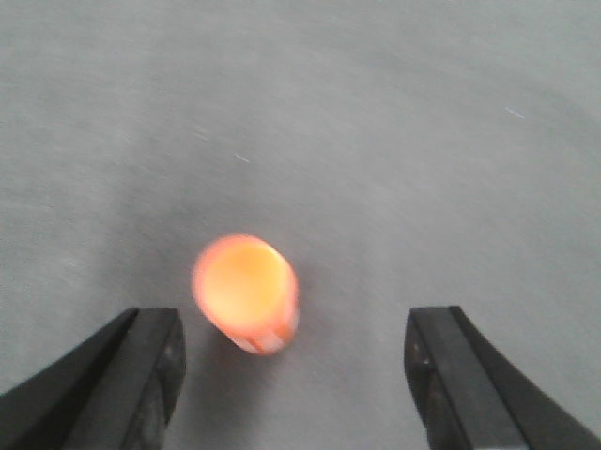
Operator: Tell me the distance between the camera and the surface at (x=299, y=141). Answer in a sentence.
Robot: The distance from the camera to the surface at (x=299, y=141) is 335 mm.
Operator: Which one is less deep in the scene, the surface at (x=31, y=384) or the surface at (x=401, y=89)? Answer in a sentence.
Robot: Checking the surface at (x=31, y=384) against the surface at (x=401, y=89), the one with less depth is the surface at (x=31, y=384).
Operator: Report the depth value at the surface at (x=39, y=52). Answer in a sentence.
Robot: Relative to the camera, the surface at (x=39, y=52) sits at a depth of 381 mm.
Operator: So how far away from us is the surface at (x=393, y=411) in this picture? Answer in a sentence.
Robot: The camera sees the surface at (x=393, y=411) at a depth of 263 mm.
